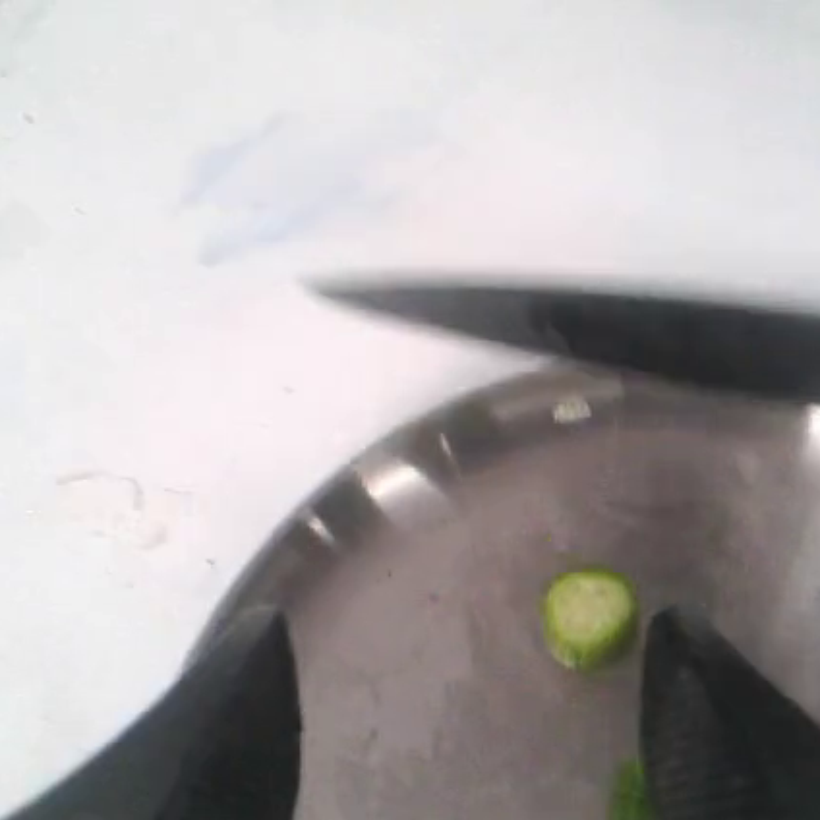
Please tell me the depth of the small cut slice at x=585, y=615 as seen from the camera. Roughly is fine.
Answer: 10 in.
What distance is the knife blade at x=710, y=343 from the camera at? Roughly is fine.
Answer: 11 in.
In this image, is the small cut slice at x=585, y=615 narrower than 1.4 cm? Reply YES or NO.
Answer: NO.
